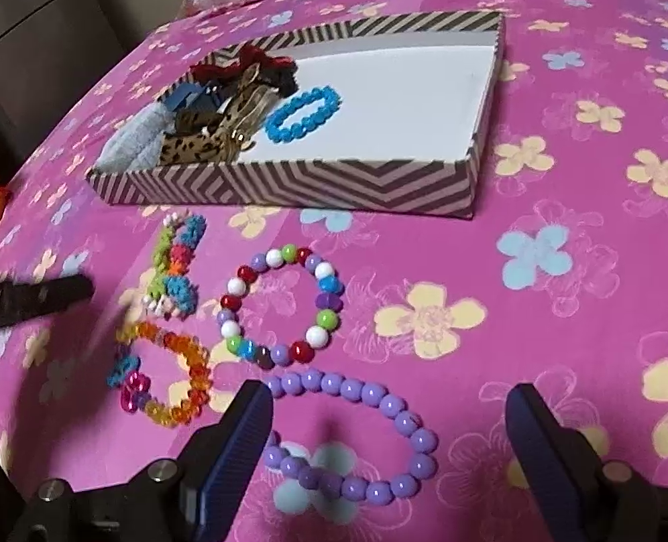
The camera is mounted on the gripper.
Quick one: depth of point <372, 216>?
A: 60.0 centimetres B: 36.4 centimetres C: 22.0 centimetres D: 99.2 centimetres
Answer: C
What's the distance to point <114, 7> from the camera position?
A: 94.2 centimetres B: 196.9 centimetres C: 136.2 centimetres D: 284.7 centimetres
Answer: C
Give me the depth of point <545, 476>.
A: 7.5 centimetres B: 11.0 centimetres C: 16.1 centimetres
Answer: A
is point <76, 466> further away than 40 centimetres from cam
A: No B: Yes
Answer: A
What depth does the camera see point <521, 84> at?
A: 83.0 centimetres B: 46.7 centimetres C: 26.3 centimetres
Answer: C
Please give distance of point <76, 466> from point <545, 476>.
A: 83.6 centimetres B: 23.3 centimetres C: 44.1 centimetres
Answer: B
